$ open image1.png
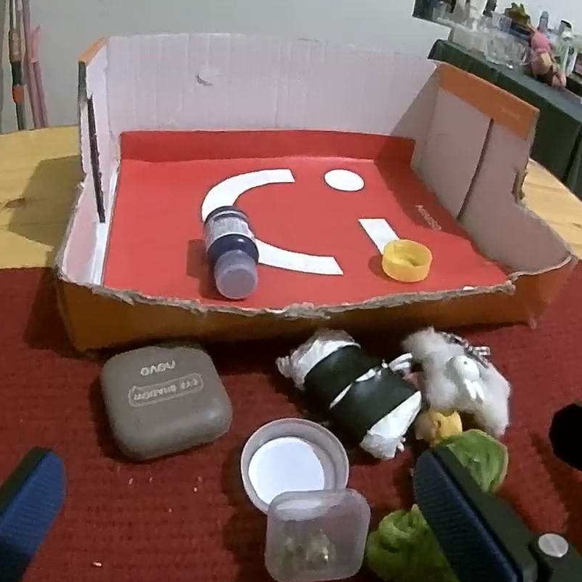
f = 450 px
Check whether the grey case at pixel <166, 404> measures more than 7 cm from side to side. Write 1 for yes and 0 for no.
0
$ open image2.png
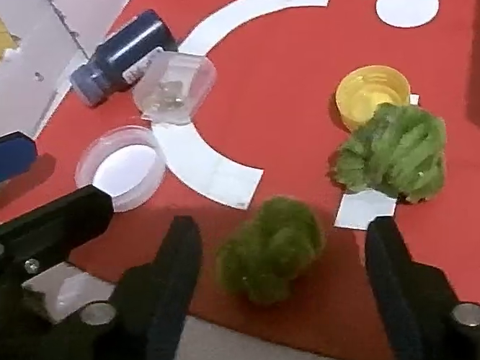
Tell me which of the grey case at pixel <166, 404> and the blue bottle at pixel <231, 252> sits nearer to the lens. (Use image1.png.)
the grey case
